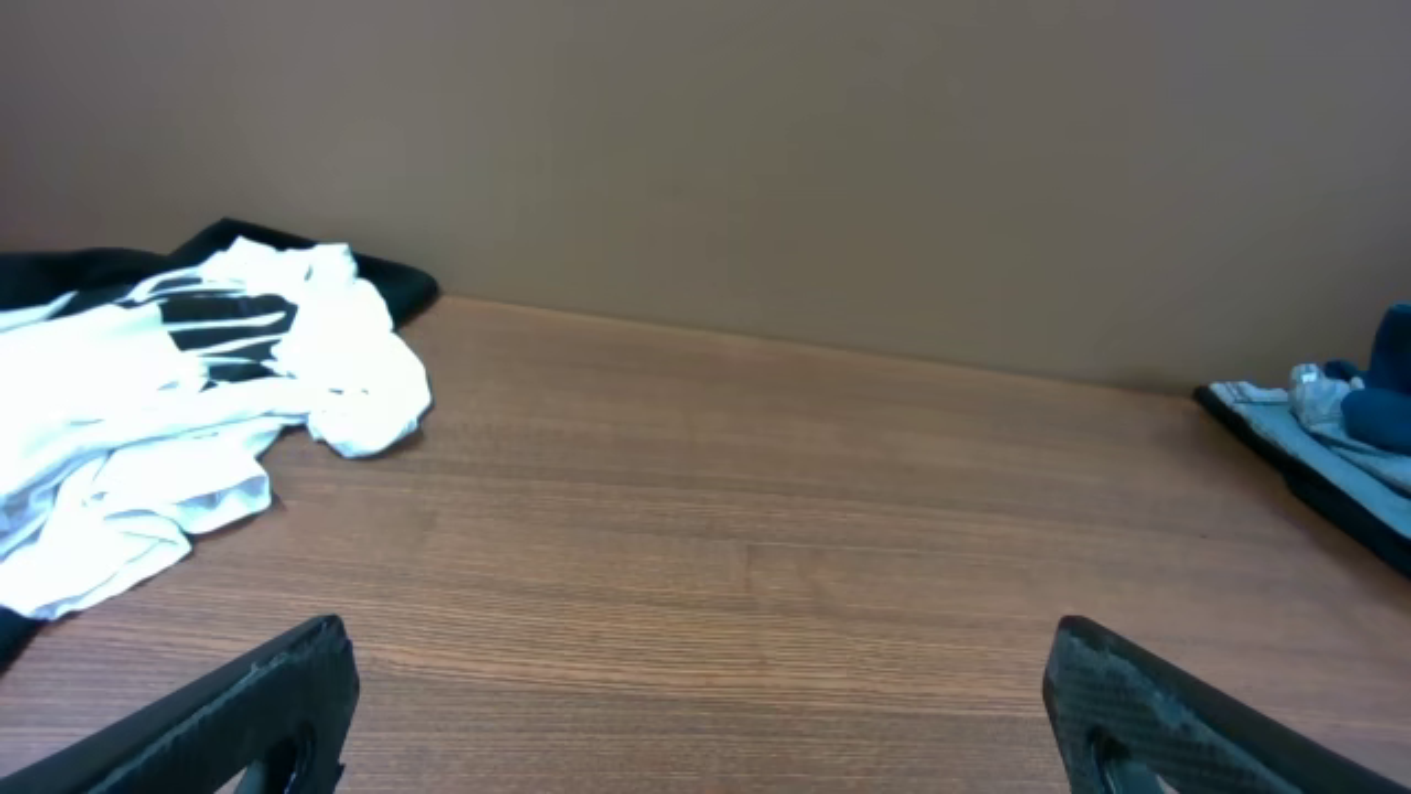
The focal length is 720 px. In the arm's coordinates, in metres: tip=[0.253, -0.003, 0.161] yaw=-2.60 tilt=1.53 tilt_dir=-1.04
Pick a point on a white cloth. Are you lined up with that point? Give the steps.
White cloth: pixel (135, 440)
Spot straight below the gripper: below the picture
Error right in the picture ≈ -0.248 m
Error up in the picture ≈ 0.219 m
Picture right, in the arm's axes = (cos(yaw), sin(yaw)) = (cos(-2.60), sin(-2.60)) = (-0.857, -0.516)
Picture up, in the arm's axes = (-sin(yaw), cos(yaw)) = (0.516, -0.857)
Move = error right * picture right + error up * picture up = -0.248 * (-0.857, -0.516) + 0.219 * (0.516, -0.857) = (0.326, -0.060) m
Target = tip + move = (0.253, -0.003) + (0.326, -0.060) = (0.579, -0.063) m
Distance to move = sqrt(0.326^2 + (-0.060)^2) = 0.331 m
Lined up (within 0.02 m)? 0.331 >= 0.02, so no
